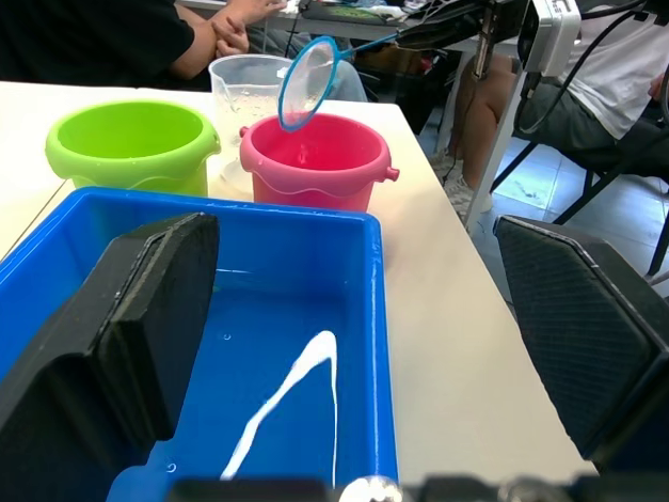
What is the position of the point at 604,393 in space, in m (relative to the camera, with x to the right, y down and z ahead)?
(0.042, 0.022, 0.064)

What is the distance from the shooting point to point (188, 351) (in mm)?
76

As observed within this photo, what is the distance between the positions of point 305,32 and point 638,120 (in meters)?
1.035

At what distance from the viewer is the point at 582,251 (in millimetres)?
71

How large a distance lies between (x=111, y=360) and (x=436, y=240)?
1.190 feet

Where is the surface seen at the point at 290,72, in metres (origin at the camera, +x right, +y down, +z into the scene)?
(-0.035, -0.140, 0.326)

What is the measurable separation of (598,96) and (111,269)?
1516mm

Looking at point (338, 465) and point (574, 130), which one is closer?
point (338, 465)

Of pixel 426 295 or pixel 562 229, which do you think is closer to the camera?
pixel 562 229

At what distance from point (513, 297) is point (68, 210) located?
25.5 centimetres

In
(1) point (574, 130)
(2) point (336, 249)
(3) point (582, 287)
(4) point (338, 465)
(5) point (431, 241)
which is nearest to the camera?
(3) point (582, 287)

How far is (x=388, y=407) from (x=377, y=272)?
0.256 ft

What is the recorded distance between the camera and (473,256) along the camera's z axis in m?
0.380

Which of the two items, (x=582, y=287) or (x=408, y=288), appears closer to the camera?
(x=582, y=287)

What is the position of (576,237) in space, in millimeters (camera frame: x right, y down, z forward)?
(43, -2, 74)

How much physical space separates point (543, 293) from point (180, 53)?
959 millimetres

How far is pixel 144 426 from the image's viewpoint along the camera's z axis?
0.212ft

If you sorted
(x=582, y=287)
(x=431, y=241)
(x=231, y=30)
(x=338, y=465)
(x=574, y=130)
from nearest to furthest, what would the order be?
(x=582, y=287), (x=338, y=465), (x=431, y=241), (x=231, y=30), (x=574, y=130)

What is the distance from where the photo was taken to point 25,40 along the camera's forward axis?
861mm

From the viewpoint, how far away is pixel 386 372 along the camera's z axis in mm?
187

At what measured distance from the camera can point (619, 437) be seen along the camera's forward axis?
63 millimetres

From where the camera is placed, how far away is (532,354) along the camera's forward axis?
0.084 m

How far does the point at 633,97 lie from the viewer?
1.200 meters
